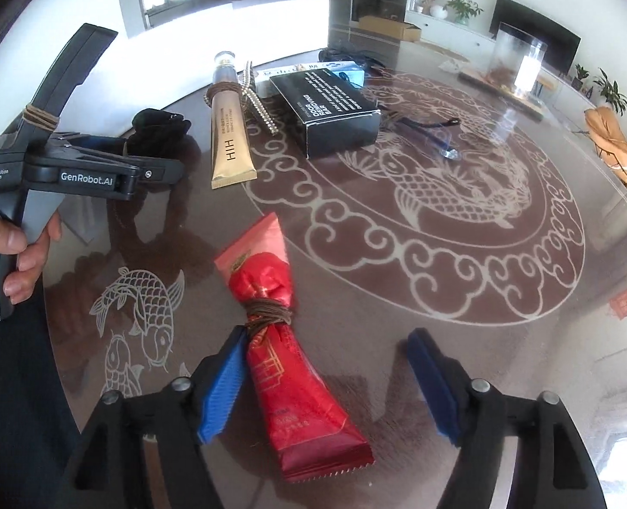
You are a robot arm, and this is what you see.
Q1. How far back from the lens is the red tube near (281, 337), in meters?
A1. about 0.103 metres

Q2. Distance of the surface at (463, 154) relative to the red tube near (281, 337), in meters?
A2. about 0.212 metres

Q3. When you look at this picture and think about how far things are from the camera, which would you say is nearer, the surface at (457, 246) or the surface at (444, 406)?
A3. the surface at (444, 406)

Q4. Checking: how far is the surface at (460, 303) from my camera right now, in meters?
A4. about 0.129 metres

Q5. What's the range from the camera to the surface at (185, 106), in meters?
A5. about 0.261 metres

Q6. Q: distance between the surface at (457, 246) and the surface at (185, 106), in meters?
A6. about 0.325 metres

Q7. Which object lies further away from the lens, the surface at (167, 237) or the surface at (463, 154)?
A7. the surface at (463, 154)

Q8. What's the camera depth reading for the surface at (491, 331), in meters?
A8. about 0.120 metres

